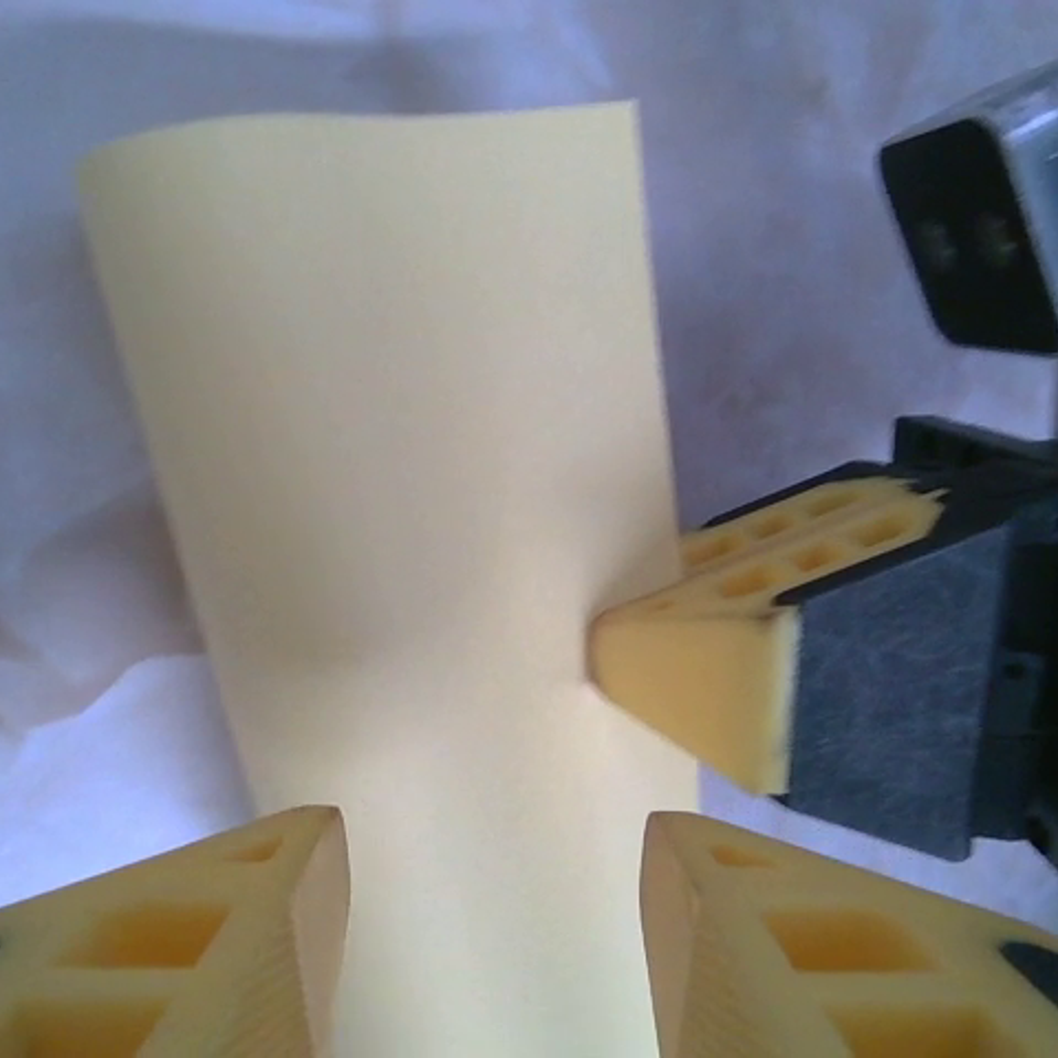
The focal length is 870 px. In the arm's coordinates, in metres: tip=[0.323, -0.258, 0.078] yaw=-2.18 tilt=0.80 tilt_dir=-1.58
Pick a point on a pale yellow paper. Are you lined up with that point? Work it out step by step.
Pale yellow paper: at (382, 320)
Spot straight below the gripper: (258, 741)
Gap right in the image ≈ 0.011 m
Gap up in the image ≈ 0.064 m
Image right, in the arm's axes = (cos(yaw), sin(yaw)) = (cos(-2.18), sin(-2.18)) = (-0.572, -0.820)
Image up, in the arm's axes = (-sin(yaw), cos(yaw)) = (0.820, -0.572)
Move = gap right × image right + gap up × image up = 0.011 × (-0.572, -0.820) + 0.064 × (0.820, -0.572) = (0.046, -0.046) m
Target = tip + move = (0.323, -0.258) + (0.046, -0.046) = (0.369, -0.304) m
Length of the move = √(0.046² + (-0.046)²) = 0.065 m
Lined up (within 0.02 m)? 0.065 ≥ 0.02, so no
